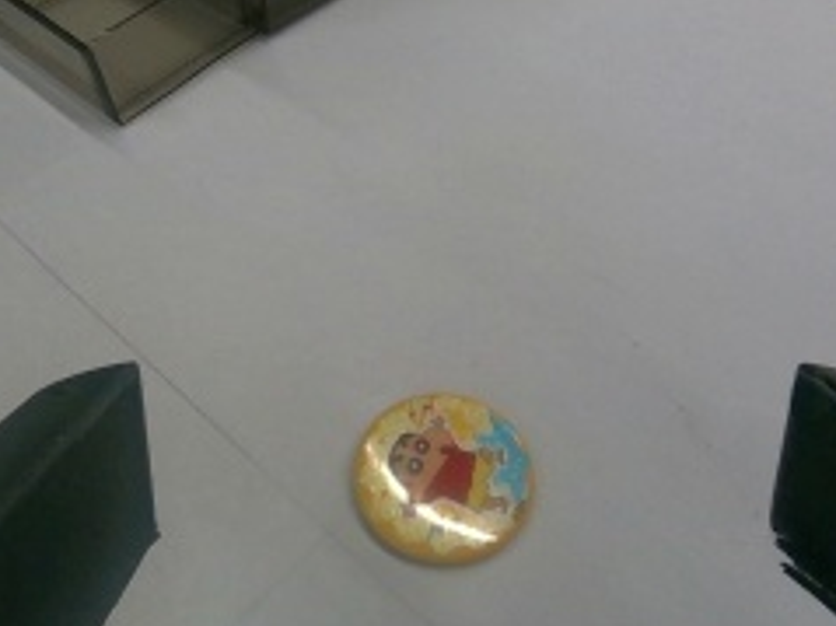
1. Compared to 0.78 inches, is the round badge wider?
Yes.
